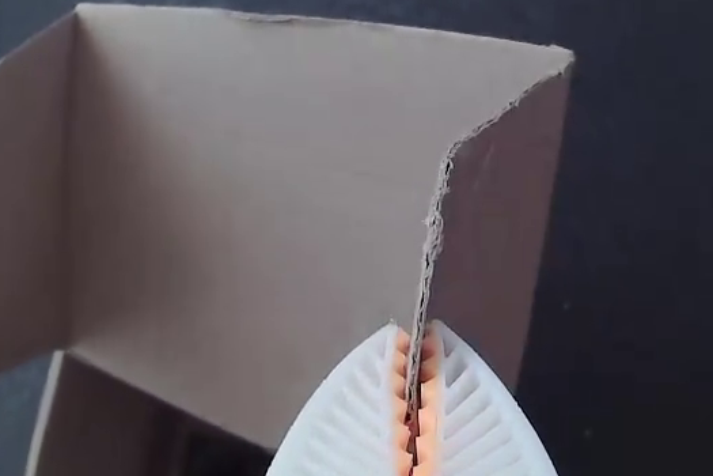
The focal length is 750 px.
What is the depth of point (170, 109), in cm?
21.8
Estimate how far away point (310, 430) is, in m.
0.118
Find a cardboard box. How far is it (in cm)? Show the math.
Location: (200, 188)
Edge pixels: (266, 16), (266, 448)
Size in the image = 448 - 16 = 432 px
Real size: about 12.4 cm
Depth = focal length * real size / size in the image = 750 * 12.4 / 432 = 21.5 cm
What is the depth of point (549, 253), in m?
0.297
